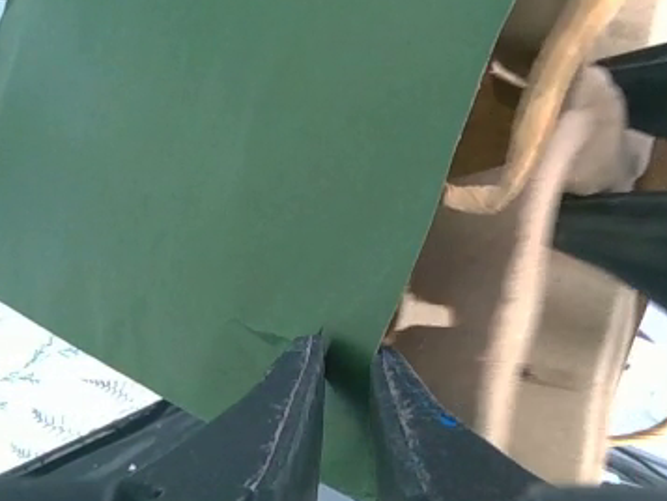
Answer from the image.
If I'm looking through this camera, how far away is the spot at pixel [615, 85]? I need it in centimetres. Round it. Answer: Maybe 18 cm.
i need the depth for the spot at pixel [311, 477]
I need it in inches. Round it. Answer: It's 5 in away.
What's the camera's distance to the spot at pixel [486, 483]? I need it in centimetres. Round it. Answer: It's 8 cm away.
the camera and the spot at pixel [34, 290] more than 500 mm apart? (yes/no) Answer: No.
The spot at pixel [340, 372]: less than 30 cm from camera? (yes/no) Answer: Yes.
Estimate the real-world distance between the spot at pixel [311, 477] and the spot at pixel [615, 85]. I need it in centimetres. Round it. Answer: They're about 13 cm apart.
